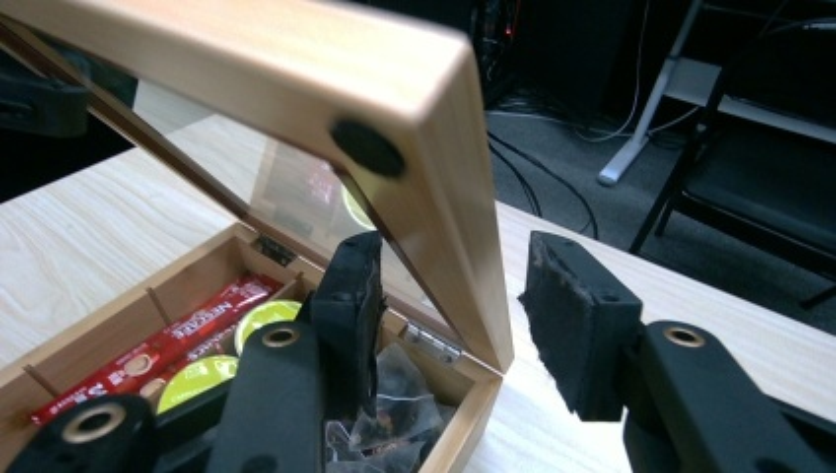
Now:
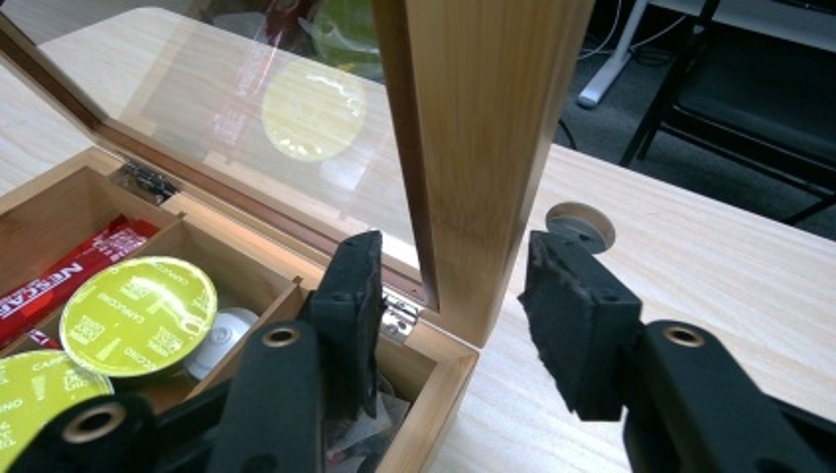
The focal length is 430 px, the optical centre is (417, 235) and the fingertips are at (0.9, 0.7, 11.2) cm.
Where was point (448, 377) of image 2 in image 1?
[481, 392]
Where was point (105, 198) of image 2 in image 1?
[239, 259]
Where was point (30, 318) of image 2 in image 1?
[203, 336]
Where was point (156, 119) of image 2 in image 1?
[274, 203]
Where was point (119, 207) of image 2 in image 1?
[247, 265]
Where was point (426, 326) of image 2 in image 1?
[467, 358]
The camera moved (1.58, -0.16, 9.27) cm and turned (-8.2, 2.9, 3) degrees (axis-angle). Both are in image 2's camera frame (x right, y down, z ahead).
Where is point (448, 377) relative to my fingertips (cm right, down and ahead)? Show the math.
In image 1: (481, 392)
Lens distortion: small
Without the rotation = (481, 392) rotated by (8.2, -2.9, -3) degrees = (463, 322)
Disparity in y = 322 - 377 = -55 px
Pixels from centre = 322 - 235 = 87 px
Depth = (focal length * move down - pixels from centre * move ahead) / disparity = (430 * (-0.16) - 87 * 9.27) / (-55) = (-68.8 - 806.49) / (-55) = -875.29 / (-55) = 15.9 cm
Right of the camera = (x - centre x) * depth / focal length = (448 - 417) * 15.9 / 430 = 1.1 cm
Down from the camera = (y - centre y) * depth / focal length = (377 - 235) * 15.9 / 430 = 5.3 cm
From the fingertips = (right, down, depth) - fingertips = (1.1, 5.3, 15.9) - (0.9, 0.7, 11.2) = (0.2, 4.6, 4.7) cm
Between the fingers? no
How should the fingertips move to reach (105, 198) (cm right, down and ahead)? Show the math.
In image 1: (239, 259)
Lens distortion: small
Without the rotation = (239, 259) rotated by (8.2, -2.9, -3) degrees = (213, 207)
Disparity in x = 213 - 105 = 108 px
Pixels from centre = 213 - 417 = -204 px
Depth = (focal length * move right - pixels from centre * move ahead) / disparity = (430 * 1.58 - (-204) * 9.27) / 108 = (679.4 - (-1891.08)) / 108 = 2570.48 / 108 = 23.8 cm
Right of the camera = (x - centre x) * depth / focal length = (105 - 417) * 23.8 / 430 = -17.3 cm
Down from the camera = (y - centre y) * depth / focal length = (198 - 235) * 23.8 / 430 = -2.0 cm
From the fingertips = (right, down, depth) - fingertips = (-17.3, -2.0, 23.8) - (0.9, 0.7, 11.2) = (-18.2, -2.7, 12.6) cm
Between the fingers? no
